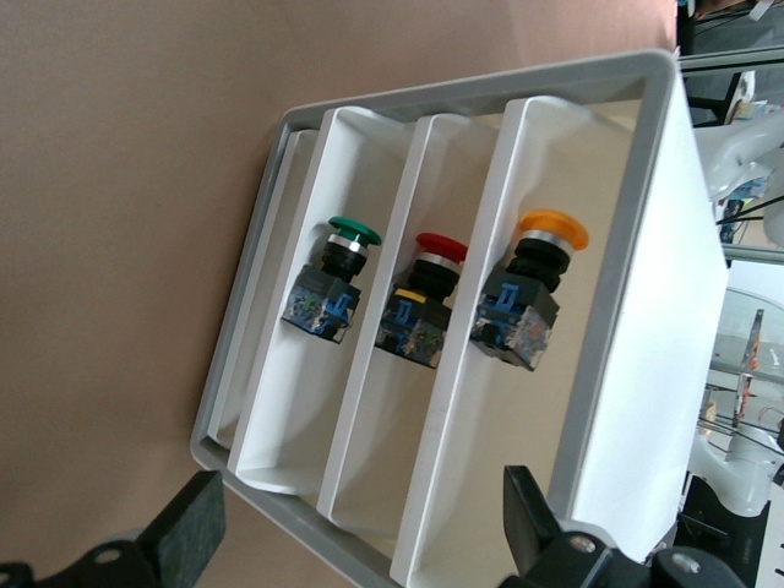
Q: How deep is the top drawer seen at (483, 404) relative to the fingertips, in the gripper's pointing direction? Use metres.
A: about 0.095 m
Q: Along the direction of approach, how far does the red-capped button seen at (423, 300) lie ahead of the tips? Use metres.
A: about 0.121 m
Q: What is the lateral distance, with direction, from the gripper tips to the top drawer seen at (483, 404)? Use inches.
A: right by 2.3 in
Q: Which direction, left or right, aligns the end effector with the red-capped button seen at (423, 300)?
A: right
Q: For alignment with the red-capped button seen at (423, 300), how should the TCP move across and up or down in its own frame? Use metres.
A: right by 0.026 m; up by 0.051 m
